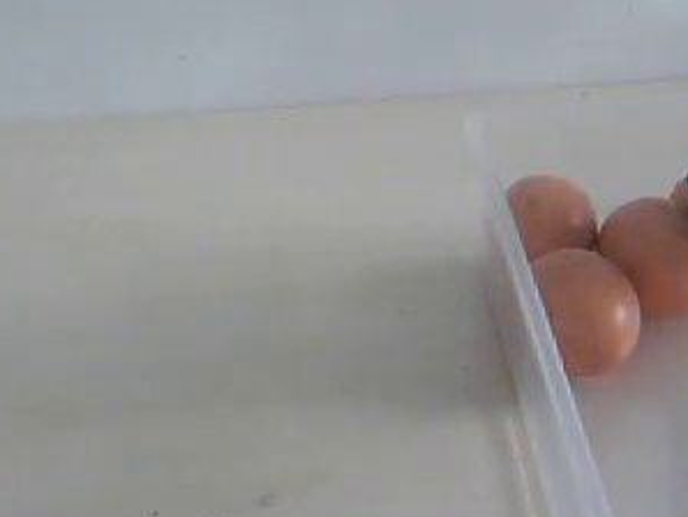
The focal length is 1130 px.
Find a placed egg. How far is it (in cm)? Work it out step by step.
Position in the image: (589, 303)
Endpoints: (574, 251), (612, 367)
Size in the image = √((612 - 574)² + (367 - 251)²) = 122 px
Actual size ≈ 4.5 cm
Distance = focal length × actual size / size in the image = 1130 × 4.5 / 122 = 41.7 cm
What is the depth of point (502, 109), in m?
0.650
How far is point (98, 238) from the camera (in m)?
0.544
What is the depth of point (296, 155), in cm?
61.0
